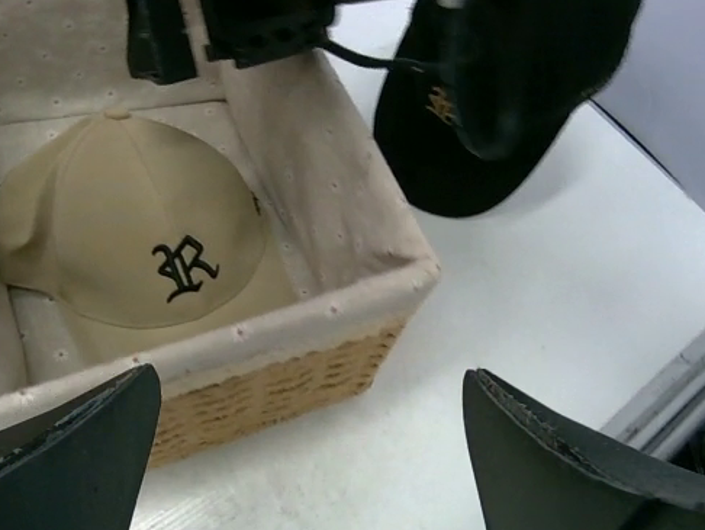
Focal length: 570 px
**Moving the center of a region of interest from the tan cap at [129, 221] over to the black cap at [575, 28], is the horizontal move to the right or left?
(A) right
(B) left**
A

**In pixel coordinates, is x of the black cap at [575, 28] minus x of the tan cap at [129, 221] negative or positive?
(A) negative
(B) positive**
B

